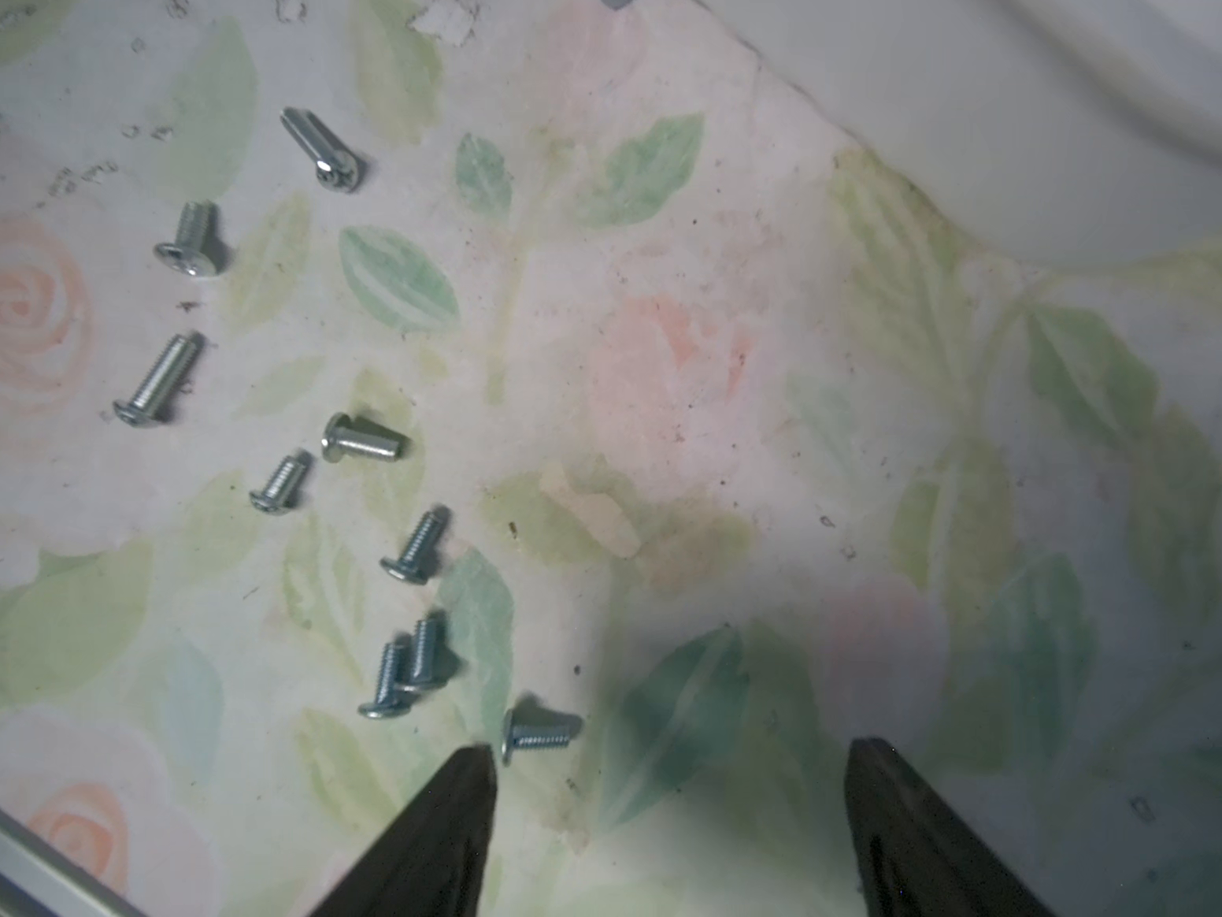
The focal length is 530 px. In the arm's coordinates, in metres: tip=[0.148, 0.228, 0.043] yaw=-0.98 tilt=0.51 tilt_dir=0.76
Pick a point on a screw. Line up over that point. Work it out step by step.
Screw: at (137, 413)
Going straight down, the gripper lands at: (669, 687)
Offset right in the picture ~ -0.135 m
Offset up in the picture ~ 0.063 m
Picture right, in the arm's axes = (cos(yaw), sin(yaw)) = (cos(-0.98), sin(-0.98)) = (0.557, -0.830)
Picture up, in the arm's axes = (-sin(yaw), cos(yaw)) = (0.830, 0.557)
Move = offset right * picture right + offset up * picture up = -0.135 * (0.557, -0.830) + 0.063 * (0.830, 0.557) = (-0.023, 0.147) m
Target = tip + move = (0.148, 0.228) + (-0.023, 0.147) = (0.125, 0.375) m
Distance to move = sqrt((-0.023)**2 + 0.147**2) = 0.149 m
Lined up to begin with (within 0.02 m)? 0.149 >= 0.02, so no
